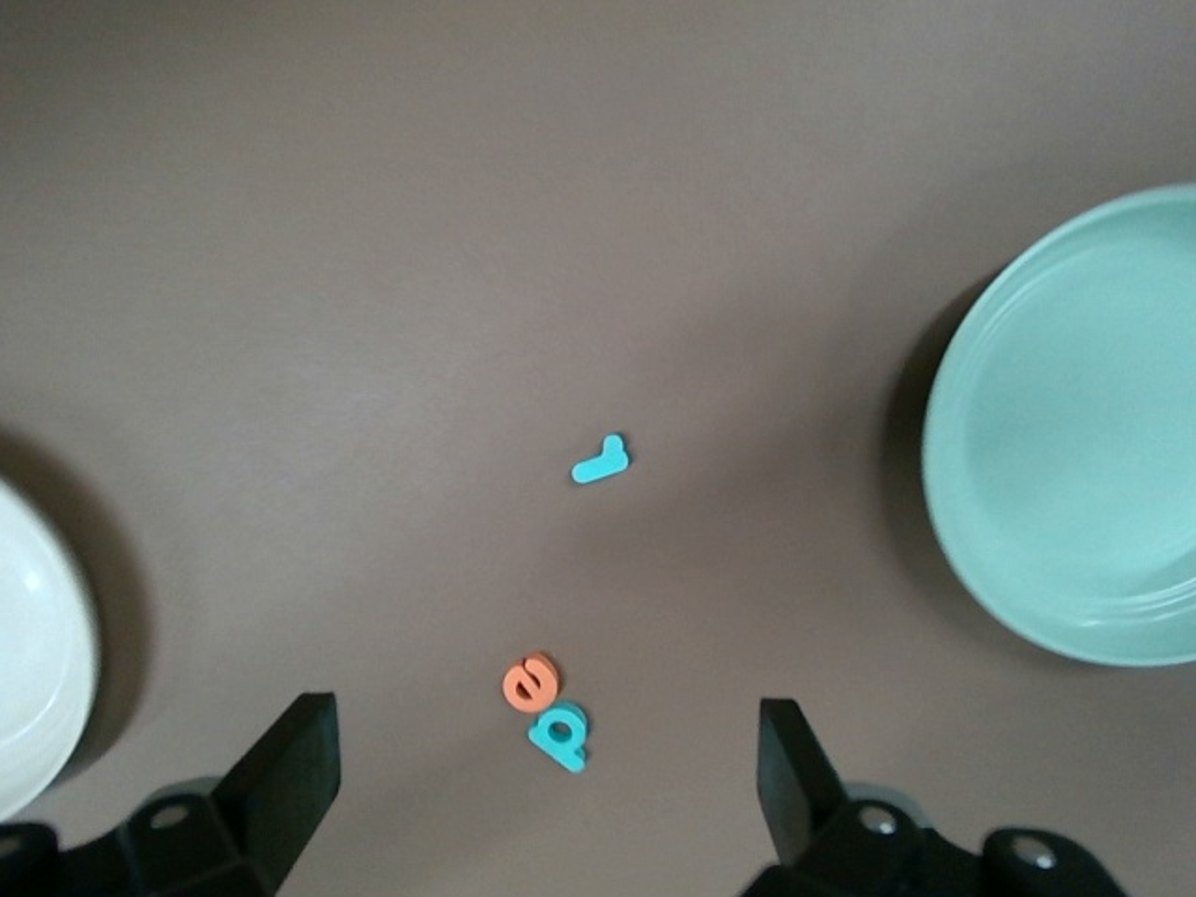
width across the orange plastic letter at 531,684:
26 mm
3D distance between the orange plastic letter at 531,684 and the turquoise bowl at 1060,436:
264 mm
